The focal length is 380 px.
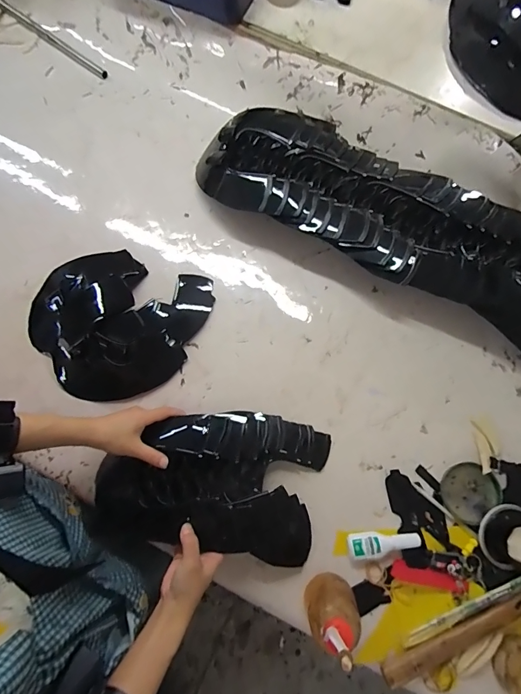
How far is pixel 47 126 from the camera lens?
2.299ft

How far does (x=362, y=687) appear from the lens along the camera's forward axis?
1.007 m

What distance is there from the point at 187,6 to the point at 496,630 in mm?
1010

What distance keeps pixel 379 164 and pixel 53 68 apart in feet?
2.058

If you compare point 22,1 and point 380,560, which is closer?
point 380,560

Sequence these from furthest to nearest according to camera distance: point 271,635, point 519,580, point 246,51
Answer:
point 271,635
point 246,51
point 519,580

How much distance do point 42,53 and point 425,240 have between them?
78.7cm

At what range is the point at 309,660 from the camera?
105.6cm

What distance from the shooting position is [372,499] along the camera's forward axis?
21.20 inches

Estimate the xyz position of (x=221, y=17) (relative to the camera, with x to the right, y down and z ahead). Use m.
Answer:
(-0.062, -0.526, 0.610)

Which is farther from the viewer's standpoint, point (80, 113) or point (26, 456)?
point (80, 113)

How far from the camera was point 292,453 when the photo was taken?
0.538 m

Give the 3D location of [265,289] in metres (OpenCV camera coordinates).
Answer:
(0.007, -0.092, 0.609)

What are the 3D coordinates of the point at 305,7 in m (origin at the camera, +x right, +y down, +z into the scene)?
(0.072, -0.543, 0.611)

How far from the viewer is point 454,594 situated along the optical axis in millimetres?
498

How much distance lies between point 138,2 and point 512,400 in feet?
2.906

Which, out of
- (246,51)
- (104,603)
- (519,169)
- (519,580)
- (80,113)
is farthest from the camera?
(80,113)

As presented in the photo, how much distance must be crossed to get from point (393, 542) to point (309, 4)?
825mm

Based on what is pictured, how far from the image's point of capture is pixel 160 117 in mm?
698

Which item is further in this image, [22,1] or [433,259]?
[22,1]

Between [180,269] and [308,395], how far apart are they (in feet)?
0.943

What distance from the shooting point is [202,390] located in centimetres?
57.4

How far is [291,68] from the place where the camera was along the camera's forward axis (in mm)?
616
